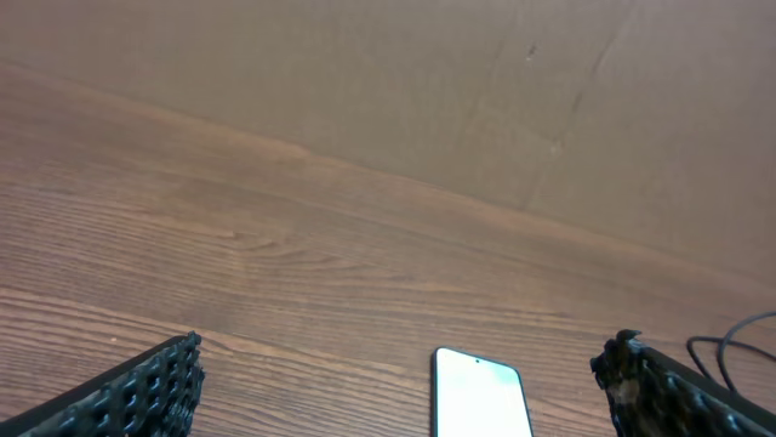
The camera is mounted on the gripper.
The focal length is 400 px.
lateral delta fingertips to the phone
A rough figure will do. Reply in plain English. The left-right offset of the phone with respect to the end effector is 7 cm to the right.
How far should I advance the hand so its fingertips are level with the phone? A rough figure will do. Reply in plain English. Depth-wise, along the approach, the phone lies in front of the fingers by 13 cm.
